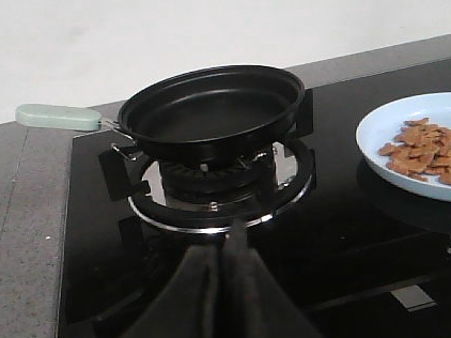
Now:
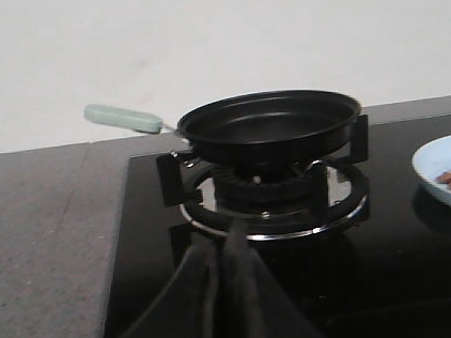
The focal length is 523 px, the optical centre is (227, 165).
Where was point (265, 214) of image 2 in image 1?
[213, 204]
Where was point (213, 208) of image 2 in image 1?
[161, 199]
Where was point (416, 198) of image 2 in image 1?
[360, 172]
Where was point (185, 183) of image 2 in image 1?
[131, 174]
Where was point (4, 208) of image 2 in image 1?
out of view
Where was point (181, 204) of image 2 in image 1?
[128, 197]
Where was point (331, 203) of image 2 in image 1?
[278, 186]
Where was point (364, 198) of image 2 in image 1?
[310, 178]
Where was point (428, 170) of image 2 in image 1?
[371, 142]
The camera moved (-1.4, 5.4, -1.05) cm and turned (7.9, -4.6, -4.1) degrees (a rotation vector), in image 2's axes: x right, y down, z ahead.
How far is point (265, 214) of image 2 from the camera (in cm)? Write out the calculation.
Match in image 1: (213, 204)
Lens distortion: small
Without the rotation = (213, 204) rotated by (-7.9, 4.6, 4.1) degrees = (250, 278)
Parallax in y = 278 - 214 = 64 px
Pixels from centre = 278 - 165 = 113 px
Depth = (focal length × move down - pixels from centre × move ahead) / parallax = (523 × 5.4 - 113 × (-1.05)) / 64 = (2824.2 - (-118.65)) / 64 = 2942.85 / 64 = 46.0 cm
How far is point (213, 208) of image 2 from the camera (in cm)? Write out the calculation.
Match in image 1: (161, 199)
Lens distortion: small
Without the rotation = (161, 199) rotated by (-7.9, 4.6, 4.1) degrees = (198, 269)
Parallax in y = 269 - 208 = 61 px
Pixels from centre = 269 - 165 = 104 px
Depth = (focal length × move down - pixels from centre × move ahead) / parallax = (523 × 5.4 - 104 × (-1.05)) / 61 = (2824.2 - (-109.2)) / 61 = 2933.4 / 61 = 48.1 cm
